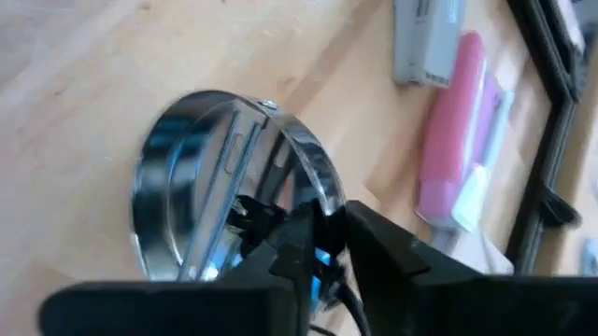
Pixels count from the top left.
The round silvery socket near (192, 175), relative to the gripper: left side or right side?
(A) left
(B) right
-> A
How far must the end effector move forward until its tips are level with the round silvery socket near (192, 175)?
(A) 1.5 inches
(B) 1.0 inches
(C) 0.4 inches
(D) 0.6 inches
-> A
